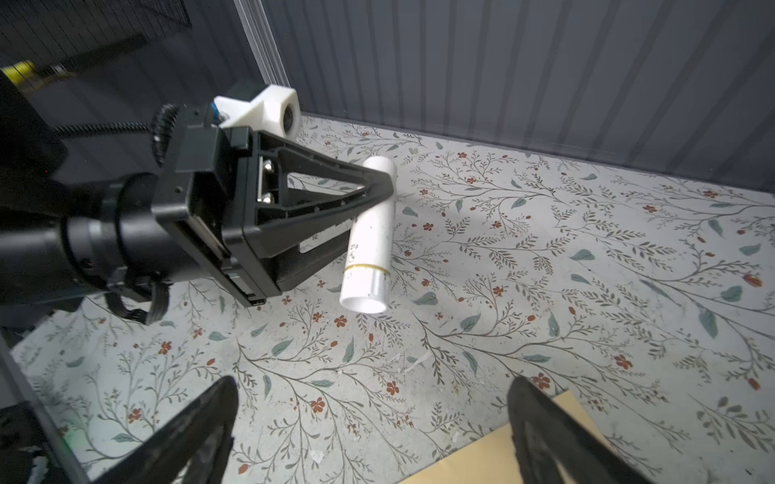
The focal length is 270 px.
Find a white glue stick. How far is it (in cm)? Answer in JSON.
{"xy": [364, 296], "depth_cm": 12.9}
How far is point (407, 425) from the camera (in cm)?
28.8
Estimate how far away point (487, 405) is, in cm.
28.8
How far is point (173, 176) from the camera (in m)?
0.109
